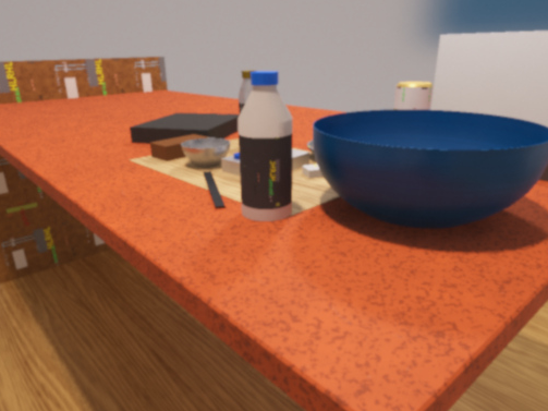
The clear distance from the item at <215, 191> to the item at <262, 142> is 2.4 cm.
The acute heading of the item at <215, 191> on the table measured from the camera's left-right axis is 76°.
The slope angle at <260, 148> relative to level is 90°.
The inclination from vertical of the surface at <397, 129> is 9°.
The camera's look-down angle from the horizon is 21°.
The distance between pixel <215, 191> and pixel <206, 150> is 12.2 cm.
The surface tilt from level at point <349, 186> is 64°.
